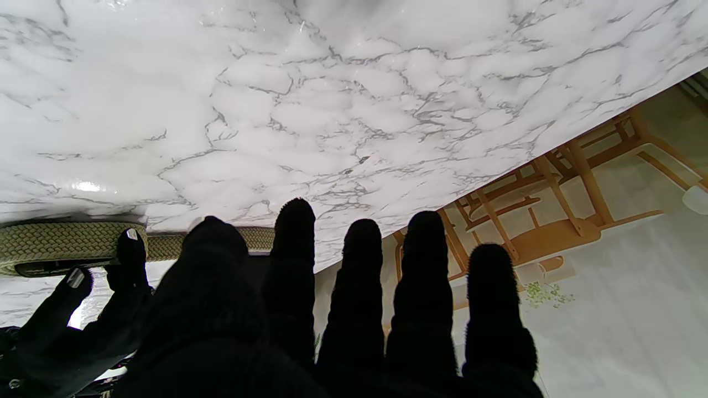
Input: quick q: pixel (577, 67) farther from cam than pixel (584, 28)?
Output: yes
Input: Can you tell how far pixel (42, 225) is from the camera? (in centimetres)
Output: 25.5
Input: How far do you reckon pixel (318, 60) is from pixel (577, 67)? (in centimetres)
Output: 24.0
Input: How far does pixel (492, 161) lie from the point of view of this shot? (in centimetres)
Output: 41.7
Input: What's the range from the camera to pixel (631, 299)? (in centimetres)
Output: 49.1
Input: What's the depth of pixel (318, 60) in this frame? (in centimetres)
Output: 18.8
